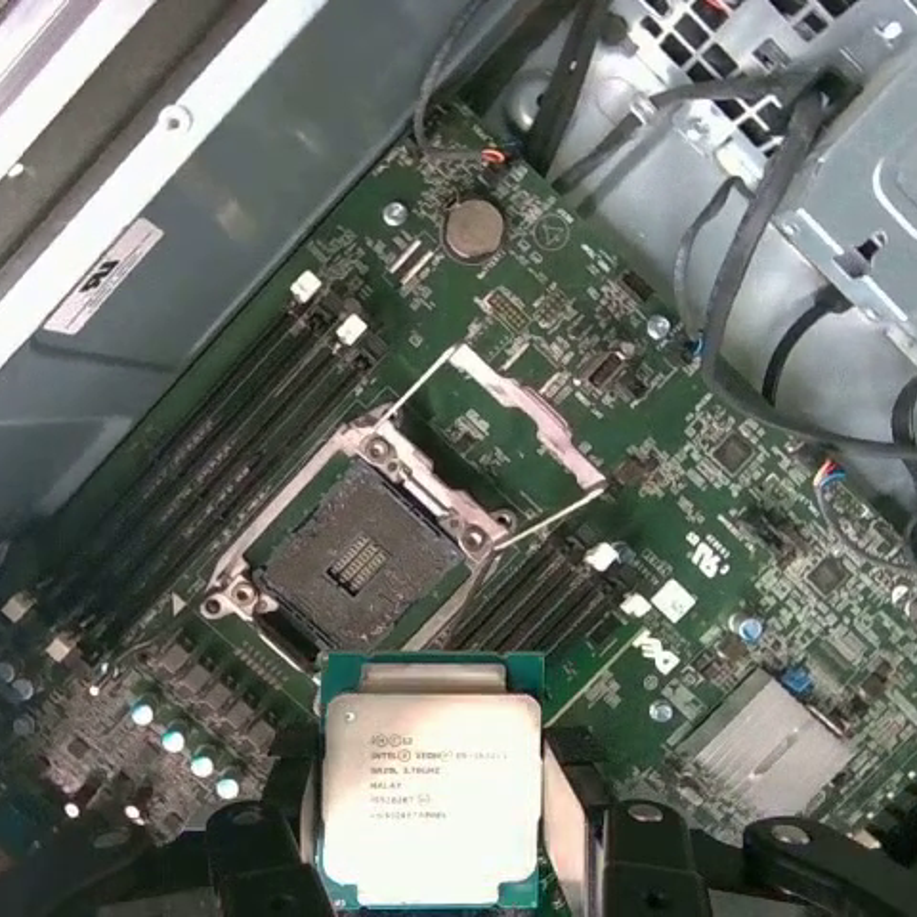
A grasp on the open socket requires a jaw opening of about 3.4 inches.
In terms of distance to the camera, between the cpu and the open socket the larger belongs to the open socket.
